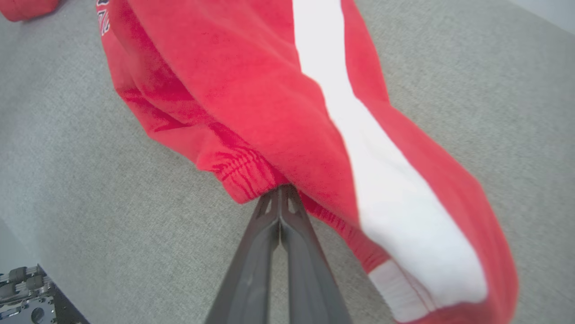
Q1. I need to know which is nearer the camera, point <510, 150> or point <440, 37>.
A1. Point <510, 150>.

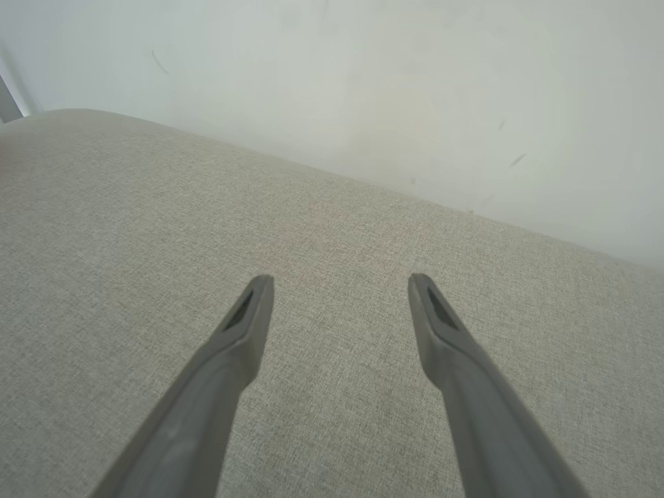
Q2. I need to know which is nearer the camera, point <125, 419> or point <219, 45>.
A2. Point <125, 419>.

